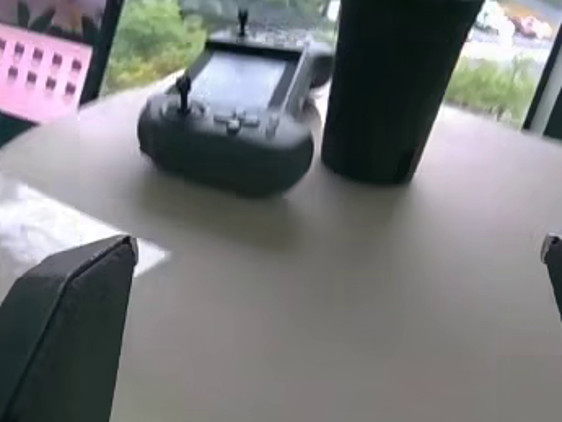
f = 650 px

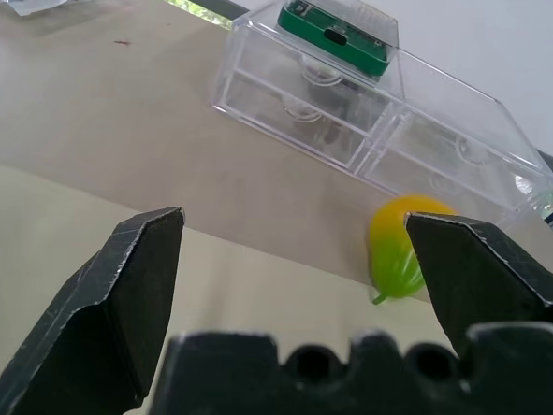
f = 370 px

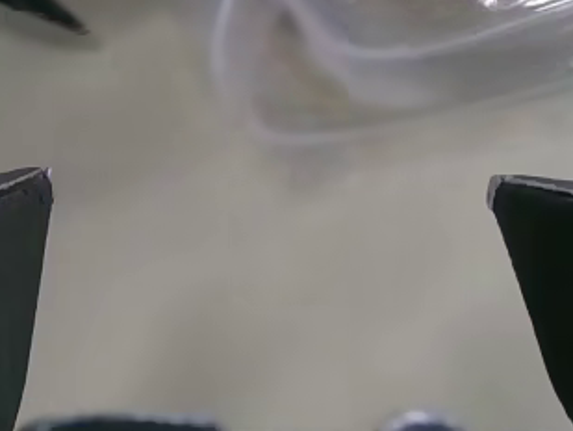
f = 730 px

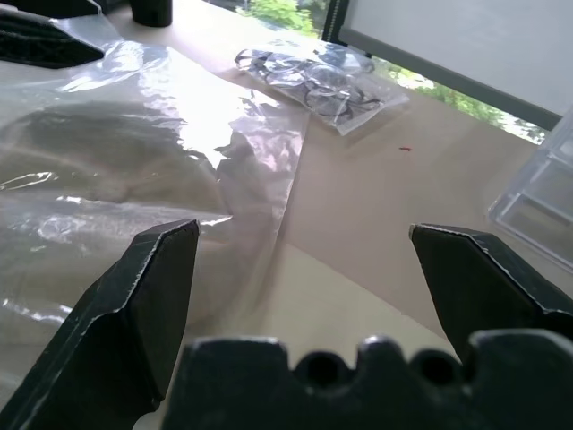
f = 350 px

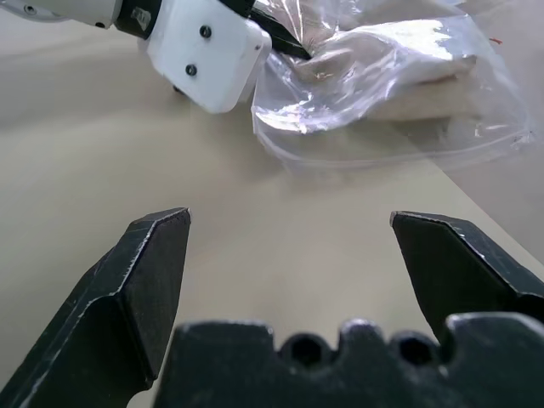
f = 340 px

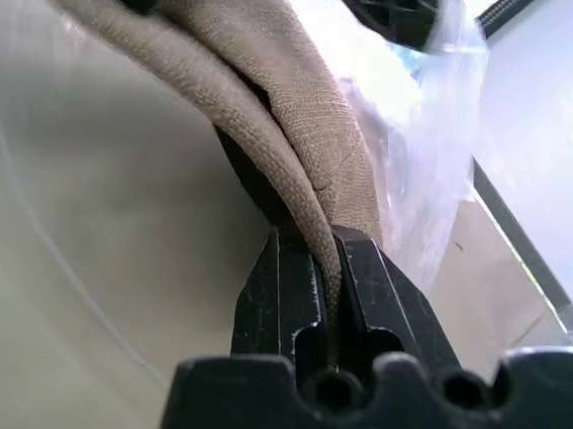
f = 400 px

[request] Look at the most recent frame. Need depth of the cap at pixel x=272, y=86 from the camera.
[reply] 9.6cm.
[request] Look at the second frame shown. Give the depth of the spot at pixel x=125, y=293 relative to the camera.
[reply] Looks like 6.2cm.
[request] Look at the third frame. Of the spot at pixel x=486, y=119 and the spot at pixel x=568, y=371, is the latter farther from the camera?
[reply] nope
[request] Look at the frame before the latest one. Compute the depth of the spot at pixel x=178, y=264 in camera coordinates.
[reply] Its depth is about 9.0cm.
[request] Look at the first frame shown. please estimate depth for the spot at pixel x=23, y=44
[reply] Roughly 76.8cm from the viewpoint.
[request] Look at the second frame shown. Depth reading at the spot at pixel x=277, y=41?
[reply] I'd say 30.4cm.
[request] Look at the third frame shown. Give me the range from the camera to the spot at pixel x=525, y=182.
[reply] Close to 9.6cm.
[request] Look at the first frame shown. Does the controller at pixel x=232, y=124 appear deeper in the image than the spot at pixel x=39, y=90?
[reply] nope
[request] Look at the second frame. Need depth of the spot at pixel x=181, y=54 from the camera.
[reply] Roughly 40.6cm from the viewpoint.
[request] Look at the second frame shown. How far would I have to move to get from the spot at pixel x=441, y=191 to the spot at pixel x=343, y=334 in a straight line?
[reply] Approximately 19.6cm.
